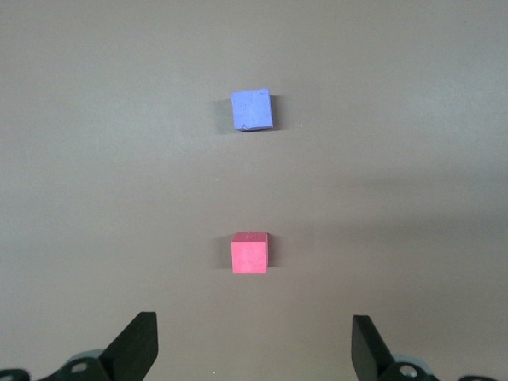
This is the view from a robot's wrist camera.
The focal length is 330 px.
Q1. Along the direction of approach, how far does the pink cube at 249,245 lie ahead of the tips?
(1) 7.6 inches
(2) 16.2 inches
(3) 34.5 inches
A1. (2)

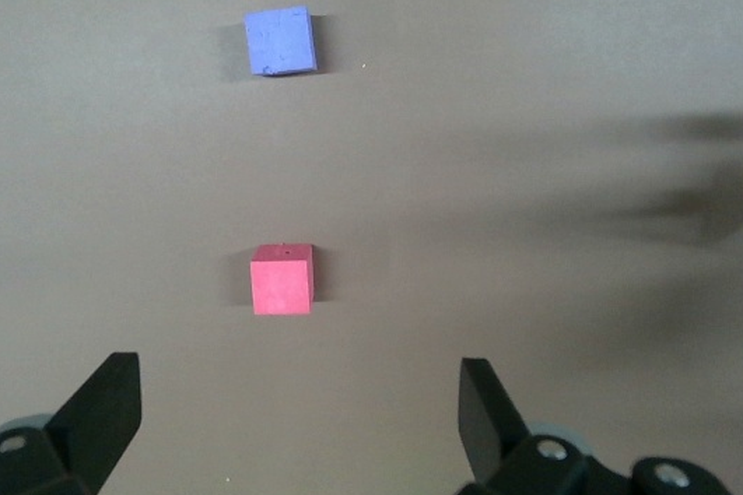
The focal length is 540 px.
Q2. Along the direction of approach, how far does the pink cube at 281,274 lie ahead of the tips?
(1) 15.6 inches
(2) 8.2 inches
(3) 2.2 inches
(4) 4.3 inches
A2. (1)

